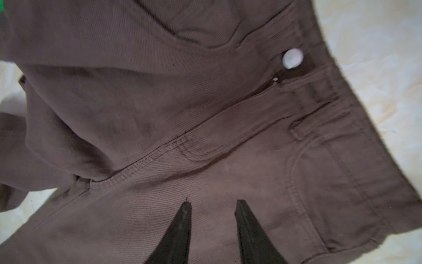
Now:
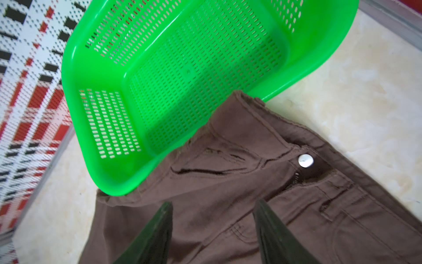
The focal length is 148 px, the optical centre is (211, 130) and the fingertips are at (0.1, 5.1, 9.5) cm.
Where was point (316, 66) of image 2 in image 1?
out of view
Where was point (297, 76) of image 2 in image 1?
out of view
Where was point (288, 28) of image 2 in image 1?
out of view
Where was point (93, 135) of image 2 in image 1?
out of view
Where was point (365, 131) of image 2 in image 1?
[369, 40]
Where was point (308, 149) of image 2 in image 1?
[302, 40]
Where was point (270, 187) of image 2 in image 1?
[237, 94]
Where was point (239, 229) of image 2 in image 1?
[185, 143]
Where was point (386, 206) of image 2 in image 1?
[365, 127]
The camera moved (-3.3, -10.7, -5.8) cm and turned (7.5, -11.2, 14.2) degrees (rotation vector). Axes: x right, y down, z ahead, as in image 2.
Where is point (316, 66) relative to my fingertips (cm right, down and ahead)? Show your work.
Same point in image 1: out of view, so can't triangulate
Depth by eye: about 12.4 cm
Right of the camera: about 8.9 cm
Down from the camera: about -5.0 cm
From the fingertips = (right, down, depth) - fingertips = (8.9, -5.0, 12.4) - (0.1, 5.1, 9.5) = (8.8, -10.1, 2.9) cm
Would the fingertips close on that exact spot? no
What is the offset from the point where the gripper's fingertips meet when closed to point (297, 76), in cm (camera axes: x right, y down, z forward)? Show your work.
Same point in image 1: out of view, so can't triangulate
Depth by eye: about 12.8 cm
Right of the camera: about 7.5 cm
Down from the camera: about -4.4 cm
From the fingertips = (right, down, depth) - fingertips = (7.5, -4.4, 12.8) - (0.1, 5.1, 9.5) = (7.4, -9.5, 3.3) cm
Would the fingertips close on that exact spot? no
